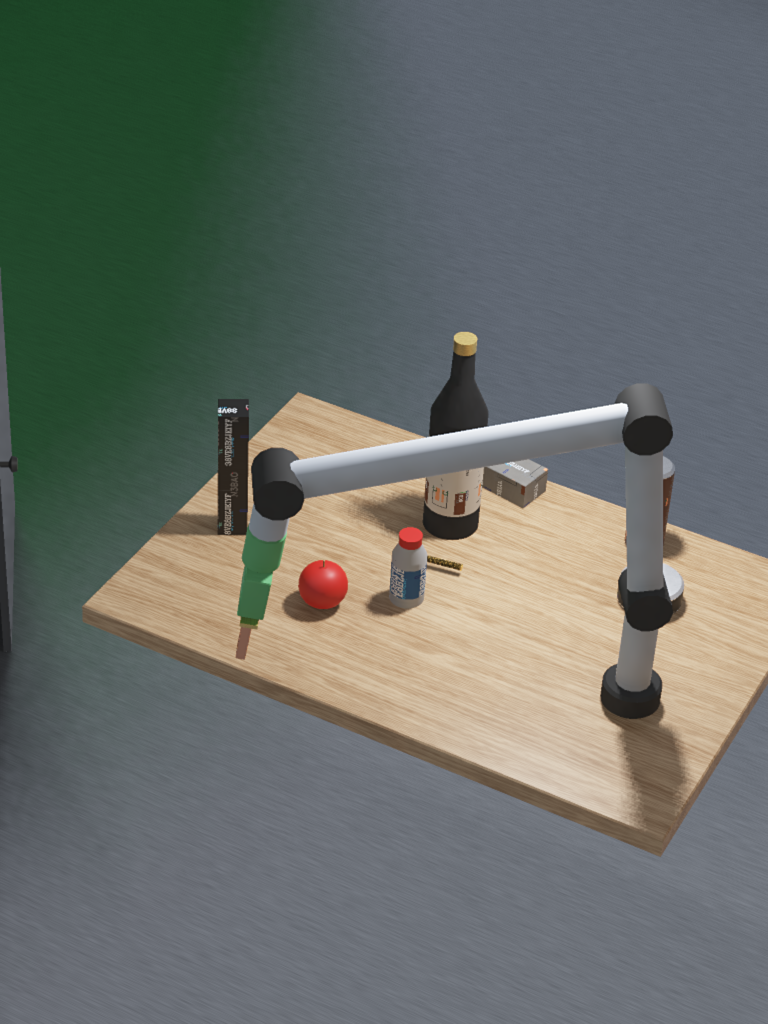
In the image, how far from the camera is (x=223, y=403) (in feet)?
10.18

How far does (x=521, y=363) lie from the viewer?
499.0 centimetres

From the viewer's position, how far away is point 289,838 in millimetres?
3892

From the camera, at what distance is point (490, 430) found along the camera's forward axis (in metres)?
2.69

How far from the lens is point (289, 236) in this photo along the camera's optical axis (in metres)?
5.34

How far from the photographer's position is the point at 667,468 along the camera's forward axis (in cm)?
314.0

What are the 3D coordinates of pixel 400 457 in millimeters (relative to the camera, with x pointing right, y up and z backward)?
(18, 61, -2677)

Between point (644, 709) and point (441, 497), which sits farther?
point (441, 497)

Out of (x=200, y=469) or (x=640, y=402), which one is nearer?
(x=640, y=402)

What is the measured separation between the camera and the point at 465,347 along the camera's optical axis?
120.06 inches

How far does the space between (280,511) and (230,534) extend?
53.0cm

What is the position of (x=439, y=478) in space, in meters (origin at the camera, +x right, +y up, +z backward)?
(0.073, 0.044, -3.159)

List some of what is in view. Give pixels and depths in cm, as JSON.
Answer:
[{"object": "bottle", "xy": [449, 415], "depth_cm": 309.9}]

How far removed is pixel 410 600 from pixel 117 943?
935mm

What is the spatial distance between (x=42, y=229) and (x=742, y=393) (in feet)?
5.21

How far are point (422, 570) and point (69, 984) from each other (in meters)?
1.00

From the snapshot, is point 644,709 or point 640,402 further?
point 644,709

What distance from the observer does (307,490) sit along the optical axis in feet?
8.78
